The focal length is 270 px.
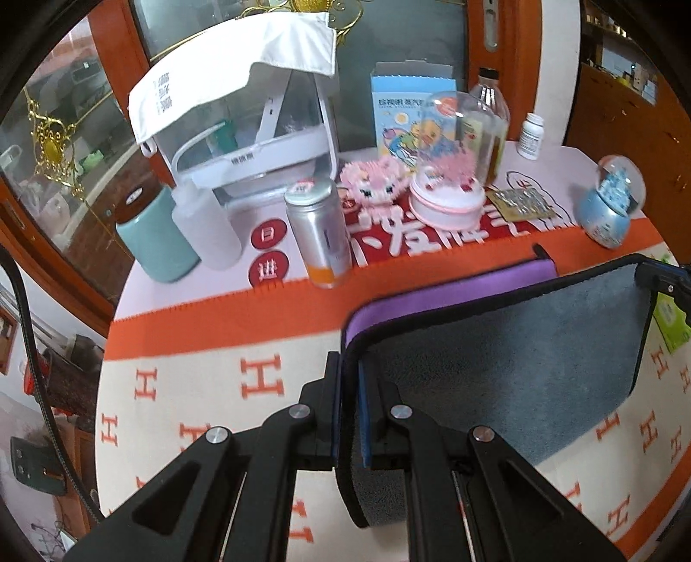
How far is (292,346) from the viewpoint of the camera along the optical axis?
0.27m

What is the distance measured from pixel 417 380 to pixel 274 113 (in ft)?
1.13

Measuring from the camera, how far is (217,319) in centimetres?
29.6

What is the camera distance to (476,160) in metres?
0.28

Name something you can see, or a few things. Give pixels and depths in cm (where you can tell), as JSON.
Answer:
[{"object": "squeeze bottle", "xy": [207, 228], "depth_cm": 29.2}, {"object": "towel", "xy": [510, 368]}, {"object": "metal can", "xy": [321, 233], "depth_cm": 23.9}, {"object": "teal cup", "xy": [151, 241], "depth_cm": 27.9}]

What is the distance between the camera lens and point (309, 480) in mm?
190

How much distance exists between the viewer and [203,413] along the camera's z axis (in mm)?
233

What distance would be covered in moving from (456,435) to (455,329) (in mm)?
140

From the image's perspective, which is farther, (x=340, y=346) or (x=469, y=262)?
(x=469, y=262)

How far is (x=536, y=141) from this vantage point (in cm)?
37.5

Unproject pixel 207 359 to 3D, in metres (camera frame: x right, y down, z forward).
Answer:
(-0.156, 0.075, 0.269)

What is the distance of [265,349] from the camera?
0.27 meters

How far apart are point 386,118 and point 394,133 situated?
2.8 cm

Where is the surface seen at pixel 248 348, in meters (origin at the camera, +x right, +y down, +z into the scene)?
(-0.102, 0.059, 0.270)

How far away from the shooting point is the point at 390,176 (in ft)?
1.00

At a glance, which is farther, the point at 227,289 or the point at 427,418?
the point at 227,289

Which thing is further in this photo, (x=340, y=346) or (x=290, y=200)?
(x=340, y=346)

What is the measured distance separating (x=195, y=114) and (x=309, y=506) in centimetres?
47.3
